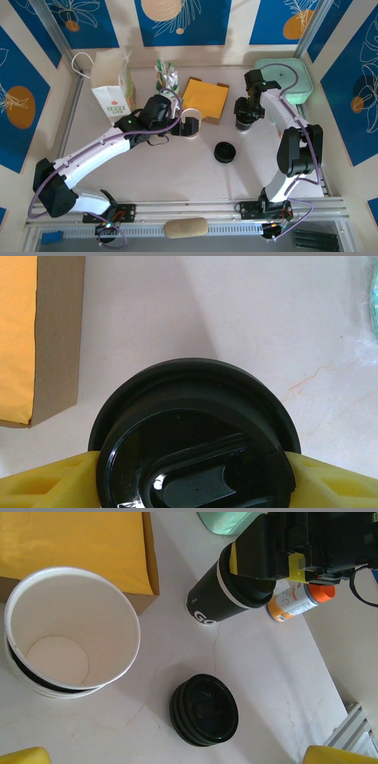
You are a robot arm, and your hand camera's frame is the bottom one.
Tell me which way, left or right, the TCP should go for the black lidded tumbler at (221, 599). The black lidded tumbler at (221, 599) lies to the gripper's right.
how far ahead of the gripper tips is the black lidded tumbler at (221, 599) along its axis Measured along the approach axis, the fingertips are short of the black lidded tumbler at (221, 599) by 257 millimetres.
